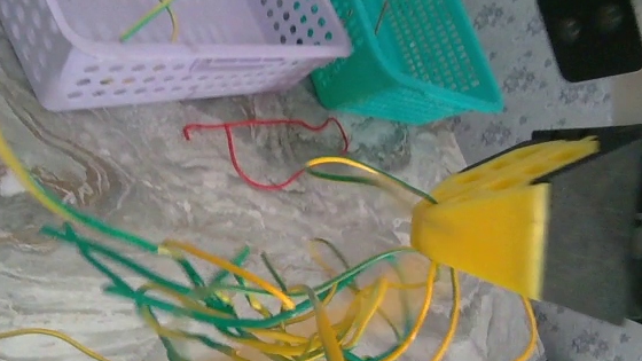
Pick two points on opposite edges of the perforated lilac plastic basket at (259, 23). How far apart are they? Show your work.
True span: about 25.5 cm
Edges: (5, 26), (342, 26)
Span in the image = 342 - 5 = 337 px
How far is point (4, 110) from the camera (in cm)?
26.7
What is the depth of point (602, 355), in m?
0.648
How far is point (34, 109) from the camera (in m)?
0.279
